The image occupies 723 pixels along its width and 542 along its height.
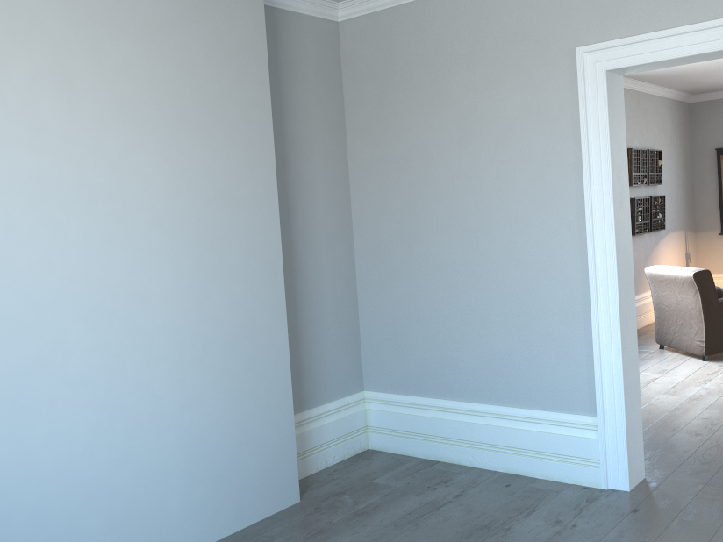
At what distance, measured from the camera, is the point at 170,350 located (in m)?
3.42

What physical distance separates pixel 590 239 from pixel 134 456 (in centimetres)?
235

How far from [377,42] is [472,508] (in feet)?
8.72

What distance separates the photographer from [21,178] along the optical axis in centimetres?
290

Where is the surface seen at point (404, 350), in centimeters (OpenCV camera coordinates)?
(25, 48, 468)

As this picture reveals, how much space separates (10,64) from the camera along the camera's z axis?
113 inches

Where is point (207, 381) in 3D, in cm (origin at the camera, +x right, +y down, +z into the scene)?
(-71, 50, 358)

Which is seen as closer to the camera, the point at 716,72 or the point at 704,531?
the point at 704,531

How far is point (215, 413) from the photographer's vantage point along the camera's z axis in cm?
362

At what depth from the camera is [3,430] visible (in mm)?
2848

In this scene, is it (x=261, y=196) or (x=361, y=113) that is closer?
(x=261, y=196)

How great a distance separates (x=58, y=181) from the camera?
3.01 metres

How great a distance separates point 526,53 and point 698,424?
2599mm

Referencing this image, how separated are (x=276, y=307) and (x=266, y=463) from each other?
770 millimetres

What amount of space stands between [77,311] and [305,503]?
1.62 meters

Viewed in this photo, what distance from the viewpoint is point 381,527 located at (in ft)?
12.0

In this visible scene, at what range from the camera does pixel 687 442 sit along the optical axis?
4577mm

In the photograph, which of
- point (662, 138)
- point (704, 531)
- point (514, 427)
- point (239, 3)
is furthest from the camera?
point (662, 138)

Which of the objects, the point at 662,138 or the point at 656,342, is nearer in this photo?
the point at 656,342

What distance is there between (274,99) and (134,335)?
167cm

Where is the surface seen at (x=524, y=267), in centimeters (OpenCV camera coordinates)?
(86, -2, 413)

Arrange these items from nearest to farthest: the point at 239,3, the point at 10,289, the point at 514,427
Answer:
1. the point at 10,289
2. the point at 239,3
3. the point at 514,427

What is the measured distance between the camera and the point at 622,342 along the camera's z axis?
12.6 ft
